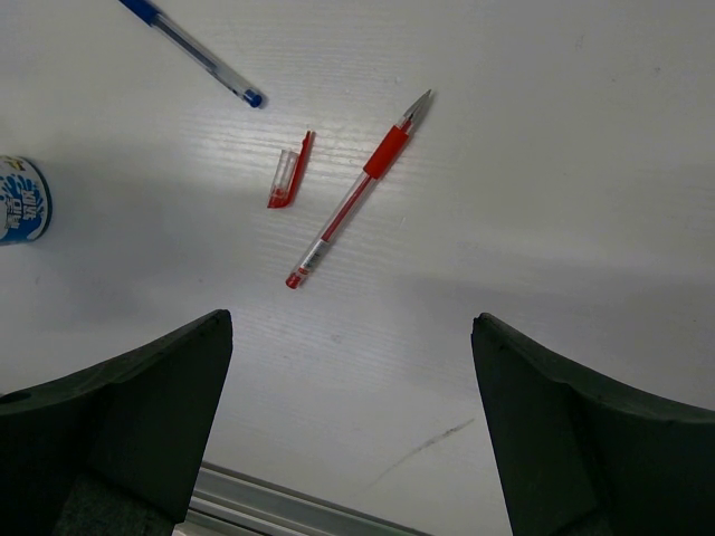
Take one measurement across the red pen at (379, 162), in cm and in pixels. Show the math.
True span ≈ 13.6 cm
Edges: (290, 287), (430, 92)
Apparent span = sqrt((430 - 290)^2 + (287 - 92)^2) = 240 px
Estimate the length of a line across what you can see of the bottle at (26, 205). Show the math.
True span ≈ 5.8 cm
Edges: (26, 159), (26, 241)
Apparent span = 241 - 159 = 82 px
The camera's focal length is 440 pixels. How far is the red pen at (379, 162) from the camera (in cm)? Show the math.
Distance = focal length * true span / apparent span = 440 * 13.6 / 240 = 24.9 cm
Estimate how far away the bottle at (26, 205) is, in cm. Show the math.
Distance = focal length * true span / apparent span = 440 * 5.8 / 82 = 31.1 cm
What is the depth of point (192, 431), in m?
0.12
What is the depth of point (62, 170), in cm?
30.5
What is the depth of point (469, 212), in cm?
23.6
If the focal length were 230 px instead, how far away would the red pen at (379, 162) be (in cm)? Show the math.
Distance = focal length * true span / apparent span = 230 * 13.6 / 240 = 13.0 cm
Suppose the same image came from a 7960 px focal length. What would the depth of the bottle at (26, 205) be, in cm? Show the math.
Distance = focal length * true span / apparent span = 7960 * 5.8 / 82 = 563.0 cm
